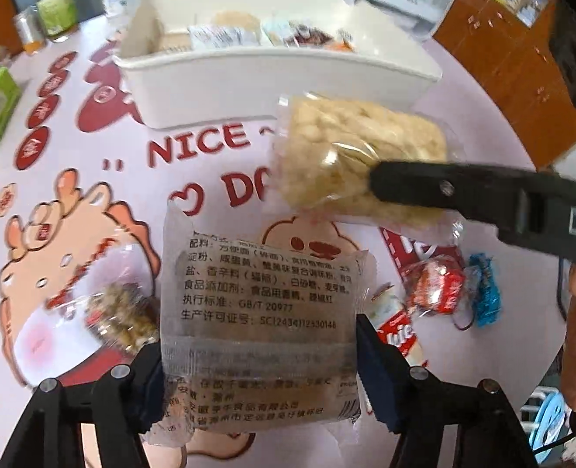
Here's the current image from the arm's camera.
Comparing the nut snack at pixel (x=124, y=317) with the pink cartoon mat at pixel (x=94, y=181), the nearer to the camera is the nut snack.
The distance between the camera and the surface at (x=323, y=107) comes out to 5 in.
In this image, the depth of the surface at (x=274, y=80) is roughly 8 in.
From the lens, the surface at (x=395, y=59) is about 11 in away.
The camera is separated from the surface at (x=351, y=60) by 7 in.
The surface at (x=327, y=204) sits 5 in from the camera.
